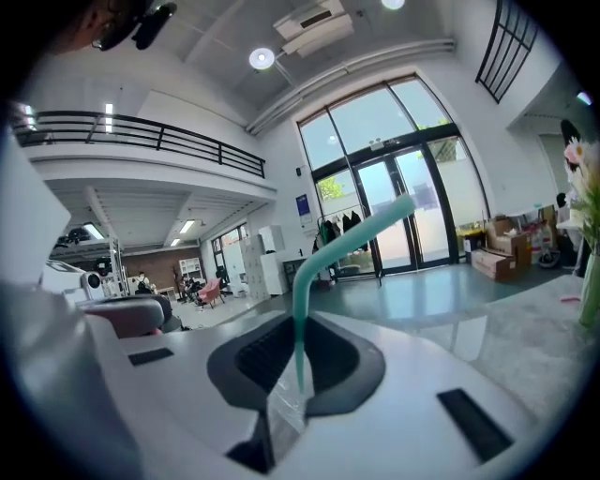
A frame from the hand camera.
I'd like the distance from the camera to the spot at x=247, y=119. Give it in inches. 129.0 inches.
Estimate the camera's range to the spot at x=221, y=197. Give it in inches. 123.8 inches.
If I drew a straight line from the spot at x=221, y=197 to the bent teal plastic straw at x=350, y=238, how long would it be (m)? 3.779 metres.
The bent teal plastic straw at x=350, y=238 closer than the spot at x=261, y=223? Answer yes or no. Yes.
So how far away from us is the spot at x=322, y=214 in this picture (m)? 3.240 metres.
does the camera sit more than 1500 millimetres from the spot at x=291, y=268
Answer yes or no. Yes.
